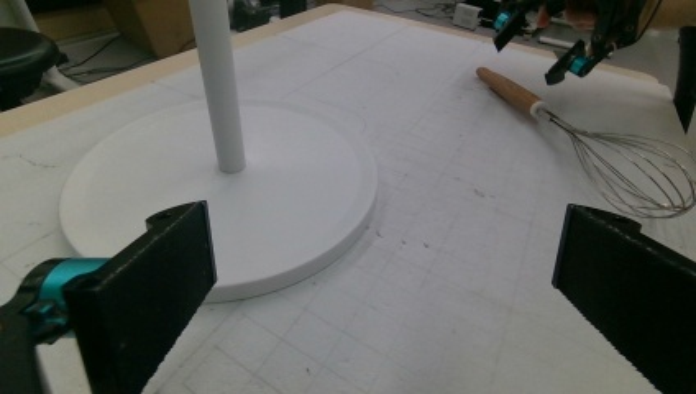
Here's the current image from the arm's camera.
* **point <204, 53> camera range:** 198 millimetres.
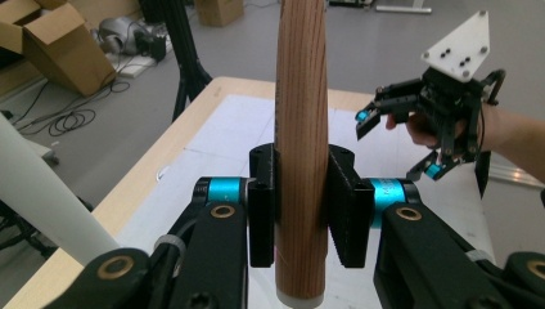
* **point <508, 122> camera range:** 344 millimetres.
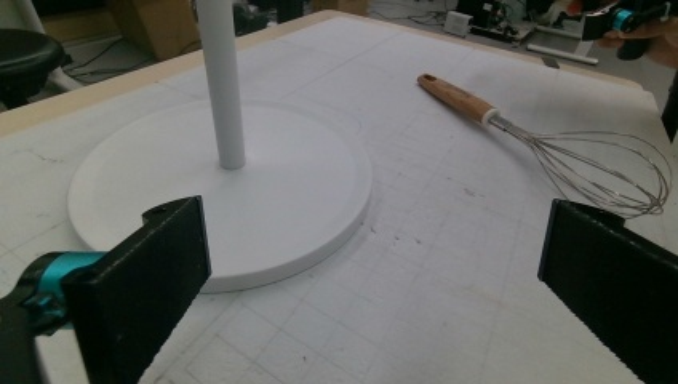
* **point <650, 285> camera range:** 62 millimetres.
